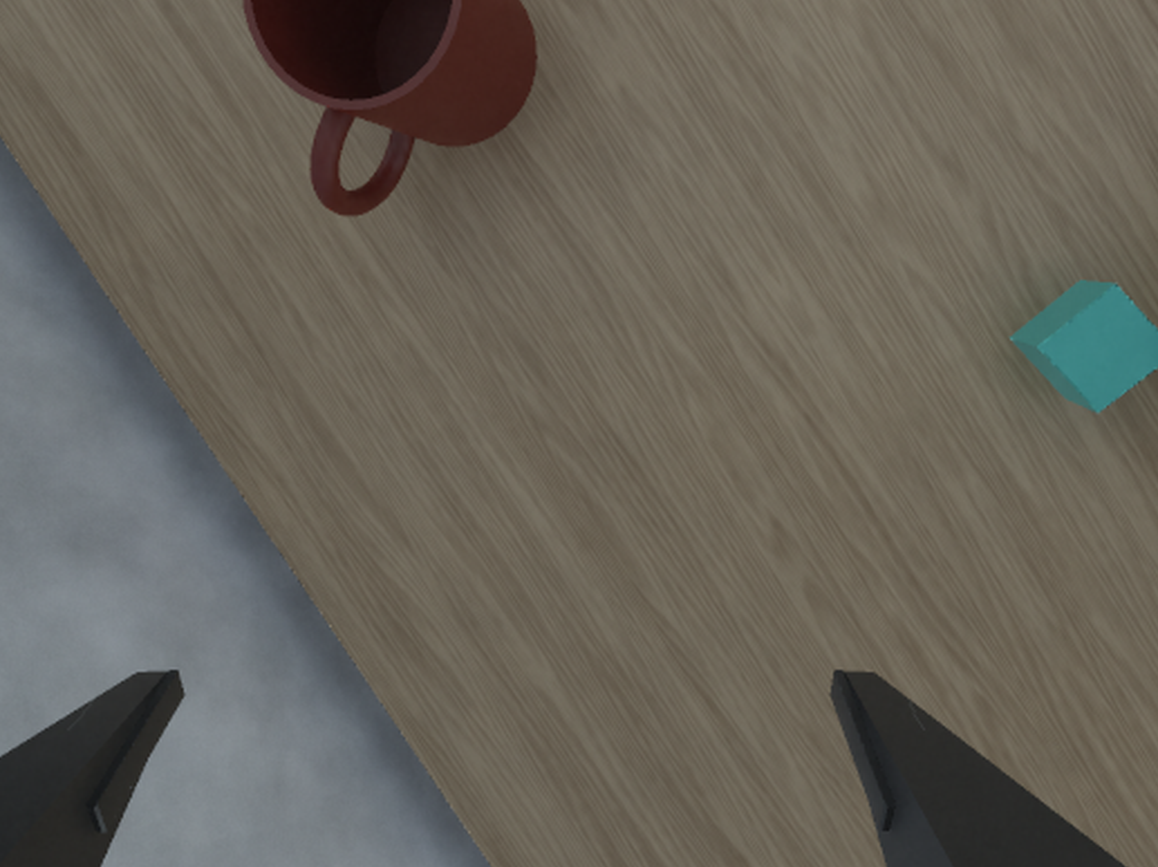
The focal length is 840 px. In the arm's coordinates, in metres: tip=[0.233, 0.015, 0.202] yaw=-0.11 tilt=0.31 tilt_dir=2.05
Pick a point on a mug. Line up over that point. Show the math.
Mug: at (379, 19)
Going straight down, the gripper lands at: (662, 385)
Offset right in the image ~ -0.123 m
Offset up in the image ~ 0.155 m
Image right, in the arm's axes = (cos(yaw), sin(yaw)) = (cos(-0.11), sin(-0.11)) = (0.994, -0.110)
Image up, in the arm's axes = (-sin(yaw), cos(yaw)) = (0.110, 0.994)
Move = offset right * image right + offset up * image up = -0.123 * (0.994, -0.110) + 0.155 * (0.110, 0.994) = (-0.105, 0.168) m
Goal = tip + move = (0.233, 0.015) + (-0.105, 0.168) = (0.128, 0.183) m
Length of the move = sqrt((-0.105)**2 + 0.168**2) = 0.198 m
Lined up before moving (within 0.02 m)? 0.198 >= 0.02, so no
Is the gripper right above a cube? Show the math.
Cube: at (1094, 343)
Going straight down, the gripper lands at: (662, 385)
Offset right in the image ~ 0.160 m
Offset up in the image ~ 0.026 m
Image right, in the arm's axes = (cos(yaw), sin(yaw)) = (cos(-0.11), sin(-0.11)) = (0.994, -0.110)
Image up, in the arm's axes = (-sin(yaw), cos(yaw)) = (0.110, 0.994)
Move = offset right * image right + offset up * image up = 0.160 * (0.994, -0.110) + 0.026 * (0.110, 0.994) = (0.162, 0.008) m
Goal = tip + move = (0.233, 0.015) + (0.162, 0.008) = (0.395, 0.023) m
Length of the move = sqrt(0.162**2 + 0.008**2) = 0.162 m
Lined up (within 0.02 m)? 0.162 >= 0.02, so no
